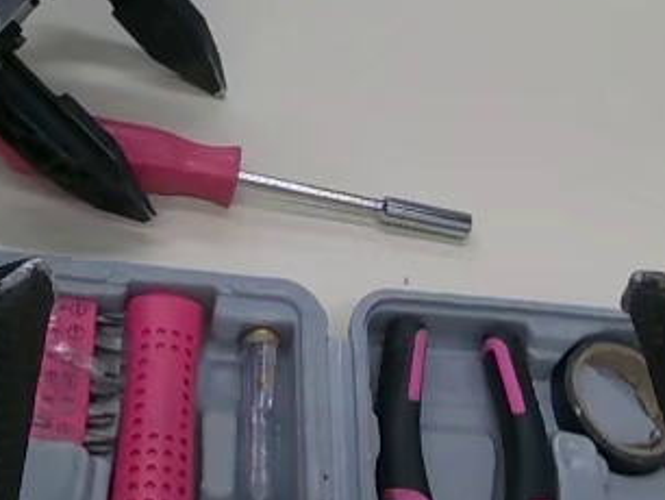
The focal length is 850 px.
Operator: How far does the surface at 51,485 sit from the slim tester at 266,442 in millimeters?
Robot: 60 millimeters
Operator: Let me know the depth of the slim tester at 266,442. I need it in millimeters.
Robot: 243 millimeters
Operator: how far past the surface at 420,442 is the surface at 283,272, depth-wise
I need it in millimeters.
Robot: 43 millimeters
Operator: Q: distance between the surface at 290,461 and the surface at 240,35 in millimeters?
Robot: 191 millimeters
